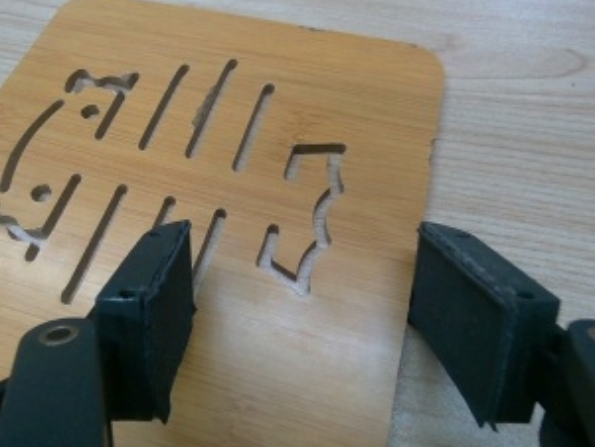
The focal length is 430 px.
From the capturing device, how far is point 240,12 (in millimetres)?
159

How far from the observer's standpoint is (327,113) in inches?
5.28

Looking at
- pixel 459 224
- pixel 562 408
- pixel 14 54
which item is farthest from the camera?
pixel 14 54

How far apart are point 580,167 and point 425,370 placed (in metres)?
0.078

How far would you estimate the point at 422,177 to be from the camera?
125mm

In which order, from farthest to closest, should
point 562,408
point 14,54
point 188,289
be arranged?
point 14,54, point 188,289, point 562,408

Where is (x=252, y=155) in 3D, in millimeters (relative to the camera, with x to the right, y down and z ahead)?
(-14, -20, 127)

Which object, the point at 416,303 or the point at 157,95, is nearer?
the point at 416,303

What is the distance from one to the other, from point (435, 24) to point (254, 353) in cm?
13.0

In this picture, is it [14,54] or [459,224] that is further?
[14,54]

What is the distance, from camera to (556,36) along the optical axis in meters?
0.155

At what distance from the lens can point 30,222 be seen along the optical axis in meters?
0.116

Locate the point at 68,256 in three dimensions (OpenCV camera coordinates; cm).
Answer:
(-6.2, 0.9, 11.1)

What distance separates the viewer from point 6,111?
133mm

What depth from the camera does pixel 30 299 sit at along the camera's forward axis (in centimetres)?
10.5

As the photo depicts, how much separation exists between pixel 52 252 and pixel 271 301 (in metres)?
0.062

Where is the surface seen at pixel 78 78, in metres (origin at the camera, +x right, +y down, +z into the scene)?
(-0.075, -0.050, 0.142)

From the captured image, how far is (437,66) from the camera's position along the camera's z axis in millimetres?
145

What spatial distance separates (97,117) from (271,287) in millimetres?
79

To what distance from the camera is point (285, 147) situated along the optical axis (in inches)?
5.05

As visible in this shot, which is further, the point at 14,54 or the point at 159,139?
the point at 14,54

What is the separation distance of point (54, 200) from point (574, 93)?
0.536ft

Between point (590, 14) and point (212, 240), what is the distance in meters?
0.155
